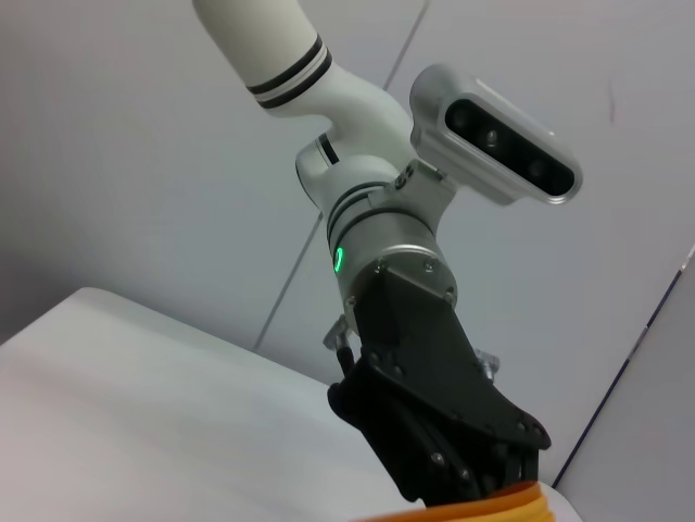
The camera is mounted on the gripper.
**Question:** What's the depth to the spot at pixel (647, 234)? Use millimeters.
**Answer:** 815

**Question:** In terms of distance to the camera, which is greater: the spot at pixel (264, 72) or the spot at pixel (648, 108)?
**Answer:** spot at pixel (648, 108)

**Question:** Tell me the distance from the viewpoint to the spot at pixel (306, 247). Use millimeters.
**Answer:** 785

